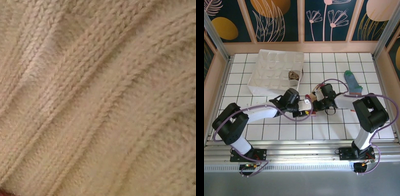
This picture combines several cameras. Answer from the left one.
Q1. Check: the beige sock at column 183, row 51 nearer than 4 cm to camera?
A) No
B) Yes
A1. A)

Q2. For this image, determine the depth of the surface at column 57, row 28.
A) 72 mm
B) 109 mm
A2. A)

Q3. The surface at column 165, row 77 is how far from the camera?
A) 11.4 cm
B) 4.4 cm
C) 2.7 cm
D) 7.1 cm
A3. D)

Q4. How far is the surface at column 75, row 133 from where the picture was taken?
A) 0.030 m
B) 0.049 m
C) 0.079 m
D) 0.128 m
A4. C)

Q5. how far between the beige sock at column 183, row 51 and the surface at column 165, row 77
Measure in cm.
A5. 0.5 cm

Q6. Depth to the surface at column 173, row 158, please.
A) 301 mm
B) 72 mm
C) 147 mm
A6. B)

